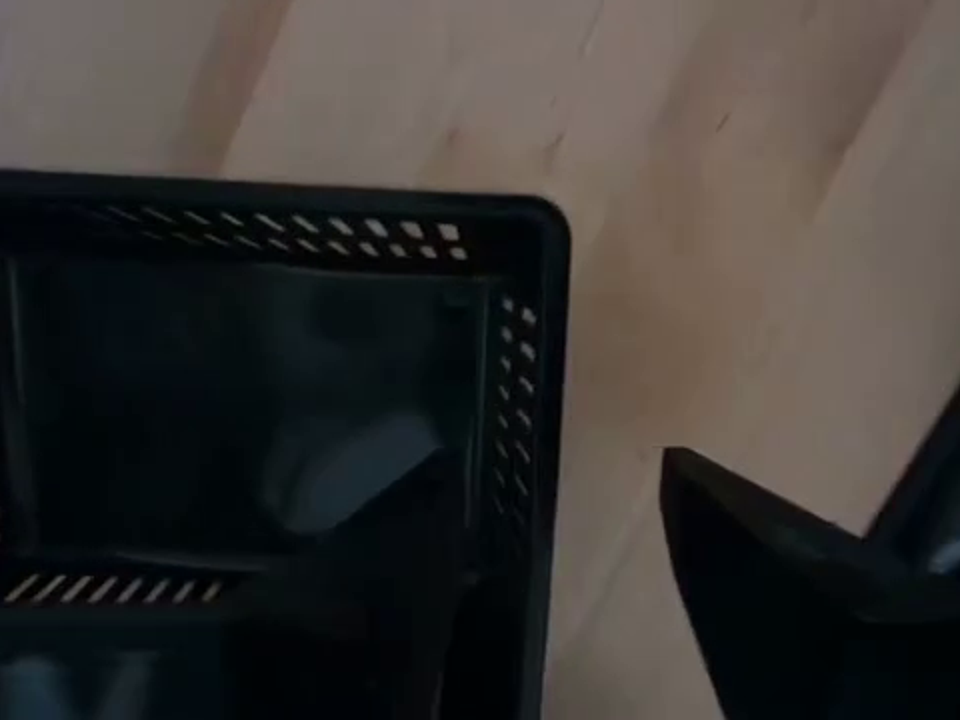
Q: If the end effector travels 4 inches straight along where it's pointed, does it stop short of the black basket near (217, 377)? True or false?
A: false
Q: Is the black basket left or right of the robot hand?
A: left
